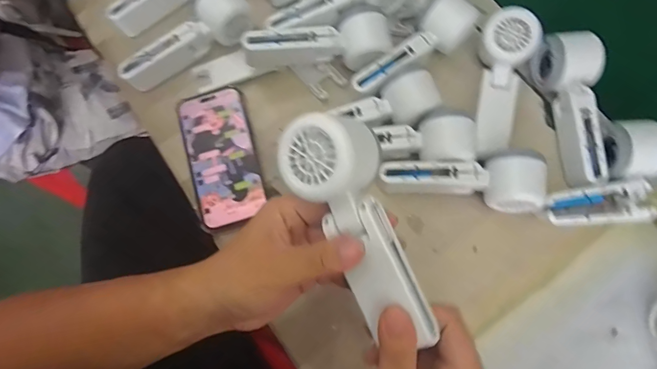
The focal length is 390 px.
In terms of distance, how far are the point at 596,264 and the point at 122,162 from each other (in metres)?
0.577

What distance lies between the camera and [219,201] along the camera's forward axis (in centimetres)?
43.2

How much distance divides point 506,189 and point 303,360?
0.273 meters

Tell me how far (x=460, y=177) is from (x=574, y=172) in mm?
124

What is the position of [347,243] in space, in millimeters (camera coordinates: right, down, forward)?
(12, 38, 246)

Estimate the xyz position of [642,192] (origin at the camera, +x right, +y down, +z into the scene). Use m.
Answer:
(0.316, 0.008, 0.390)

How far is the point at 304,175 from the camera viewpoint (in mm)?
252

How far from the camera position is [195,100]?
0.458 metres

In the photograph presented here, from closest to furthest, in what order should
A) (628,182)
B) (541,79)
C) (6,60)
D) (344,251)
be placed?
1. (344,251)
2. (628,182)
3. (541,79)
4. (6,60)

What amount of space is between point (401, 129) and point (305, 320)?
22.7cm

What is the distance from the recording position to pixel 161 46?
44.4cm

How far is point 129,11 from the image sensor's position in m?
0.463

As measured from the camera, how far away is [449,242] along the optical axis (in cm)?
42.4

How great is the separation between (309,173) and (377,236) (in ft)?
0.194

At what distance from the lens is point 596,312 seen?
395 millimetres

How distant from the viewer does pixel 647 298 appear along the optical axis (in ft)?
1.268

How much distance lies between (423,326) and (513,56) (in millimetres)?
323

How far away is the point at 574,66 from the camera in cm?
41.5

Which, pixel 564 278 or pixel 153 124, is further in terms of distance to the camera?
pixel 153 124

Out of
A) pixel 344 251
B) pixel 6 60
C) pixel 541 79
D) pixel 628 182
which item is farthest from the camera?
pixel 6 60

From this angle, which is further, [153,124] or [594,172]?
[153,124]

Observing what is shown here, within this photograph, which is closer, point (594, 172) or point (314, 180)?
point (314, 180)

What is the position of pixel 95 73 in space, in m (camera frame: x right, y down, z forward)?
(-0.394, -0.189, 0.655)
